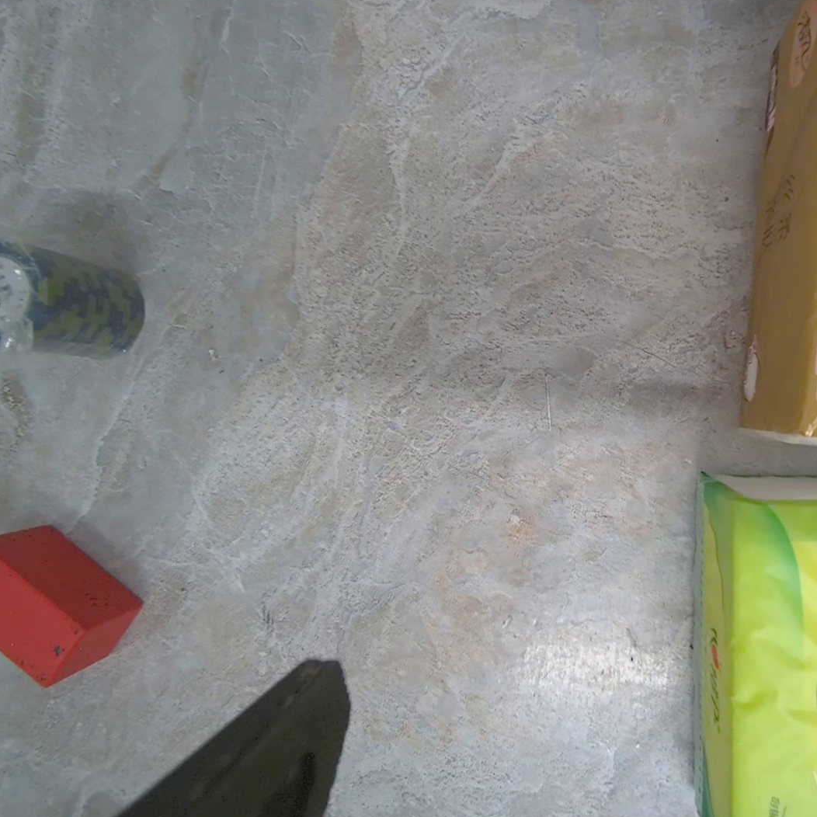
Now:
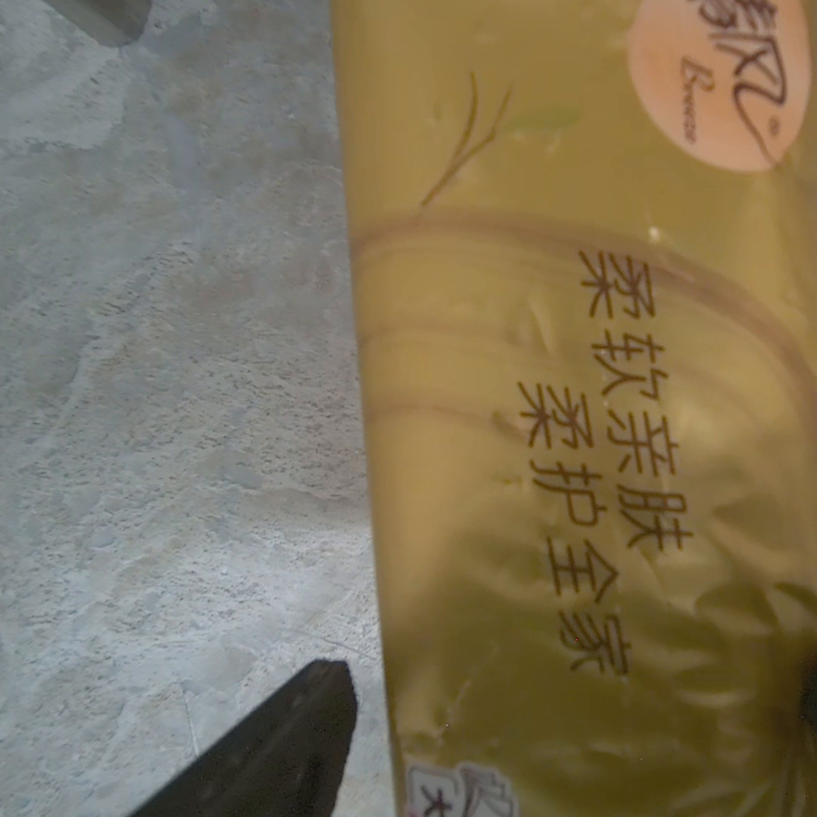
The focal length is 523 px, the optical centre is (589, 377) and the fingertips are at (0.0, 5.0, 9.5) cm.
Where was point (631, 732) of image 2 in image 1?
out of view
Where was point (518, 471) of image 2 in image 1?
out of view
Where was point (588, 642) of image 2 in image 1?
out of view
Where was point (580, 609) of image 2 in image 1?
out of view
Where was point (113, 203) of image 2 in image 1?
[538, 54]
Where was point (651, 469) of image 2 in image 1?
out of view
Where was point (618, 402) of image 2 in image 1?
out of view
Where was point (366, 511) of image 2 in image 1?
[678, 267]
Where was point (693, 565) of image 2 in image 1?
out of view
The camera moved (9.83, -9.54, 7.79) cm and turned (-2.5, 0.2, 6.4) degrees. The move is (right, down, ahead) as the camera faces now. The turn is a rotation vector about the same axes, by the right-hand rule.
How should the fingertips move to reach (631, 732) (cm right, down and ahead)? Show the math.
Same point in image 1: out of view, so can't triangulate
Depth ≈ 7.8 cm
Right of the camera ≈ 0.6 cm
Down from the camera ≈ 4.9 cm
Offset = (right, down, depth) − fingertips = (0.6, 4.9, 7.8) − (0.0, 5.0, 9.5) = (0.6, -0.1, -1.7) cm
Would closing now pinch that exact spot? yes
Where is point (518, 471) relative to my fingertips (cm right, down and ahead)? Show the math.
Same point in image 1: out of view, so can't triangulate
Depth ≈ 7.8 cm
Right of the camera = (x − centre x) × depth / focal length = (518 − 589) × 7.8 / 523 = -1.1 cm
Down from the camera = (y − centre y) × depth / focal length = (471 − 377) × 7.8 / 523 = 1.4 cm
Offset = (right, down, depth) − fingertips = (-1.1, 1.4, 7.8) − (0.0, 5.0, 9.5) = (-1.1, -3.6, -1.7) cm
Would closing now pinch that exact spot? no
